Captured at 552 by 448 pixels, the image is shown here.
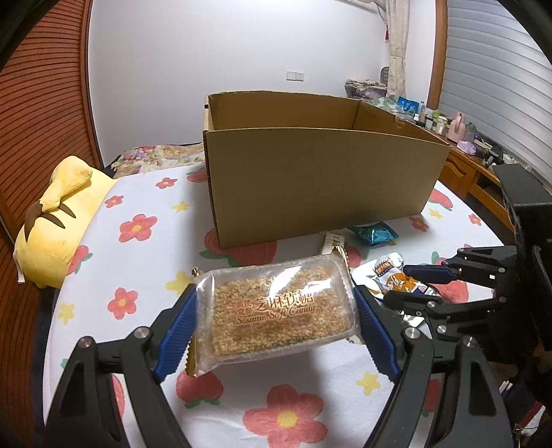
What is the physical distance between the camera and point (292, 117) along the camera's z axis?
372 millimetres

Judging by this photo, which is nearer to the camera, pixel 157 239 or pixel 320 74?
pixel 157 239

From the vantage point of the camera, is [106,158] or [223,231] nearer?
[223,231]

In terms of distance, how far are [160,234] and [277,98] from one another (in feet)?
0.960

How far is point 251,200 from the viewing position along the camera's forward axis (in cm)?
19.0

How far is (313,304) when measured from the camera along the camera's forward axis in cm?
10.2

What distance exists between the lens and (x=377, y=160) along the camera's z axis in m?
0.197

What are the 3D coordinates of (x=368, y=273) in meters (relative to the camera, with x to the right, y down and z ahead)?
(0.090, 0.048, 0.196)

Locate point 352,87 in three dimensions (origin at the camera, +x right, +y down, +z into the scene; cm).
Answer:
(75.4, -135.3, 178.7)

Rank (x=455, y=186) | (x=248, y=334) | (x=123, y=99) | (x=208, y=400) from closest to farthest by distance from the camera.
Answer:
(x=248, y=334)
(x=208, y=400)
(x=455, y=186)
(x=123, y=99)

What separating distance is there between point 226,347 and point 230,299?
2.4 centimetres

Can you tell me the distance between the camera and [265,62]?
1576 mm

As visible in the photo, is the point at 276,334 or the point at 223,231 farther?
the point at 223,231

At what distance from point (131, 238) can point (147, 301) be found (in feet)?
0.319

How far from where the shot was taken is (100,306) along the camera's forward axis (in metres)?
0.150

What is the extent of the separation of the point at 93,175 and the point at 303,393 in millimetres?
668

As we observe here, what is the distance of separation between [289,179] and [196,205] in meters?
0.149

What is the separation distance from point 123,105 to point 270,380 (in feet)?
7.271

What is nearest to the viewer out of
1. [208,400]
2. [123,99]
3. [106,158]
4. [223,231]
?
[208,400]

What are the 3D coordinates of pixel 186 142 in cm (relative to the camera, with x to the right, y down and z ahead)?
(-84.4, -77.4, 185.6)

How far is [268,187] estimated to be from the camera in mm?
186

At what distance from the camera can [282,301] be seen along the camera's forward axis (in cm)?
10.2

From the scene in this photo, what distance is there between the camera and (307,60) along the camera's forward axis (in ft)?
5.369
